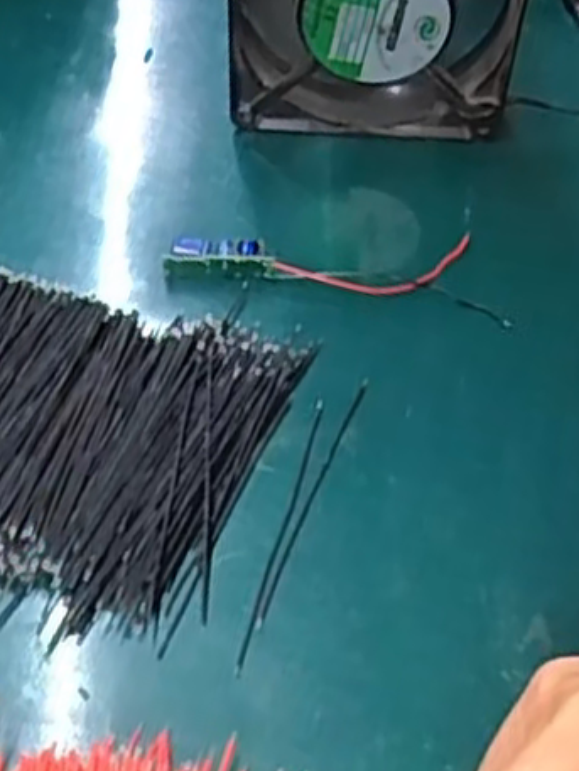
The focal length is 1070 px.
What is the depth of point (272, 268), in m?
0.417
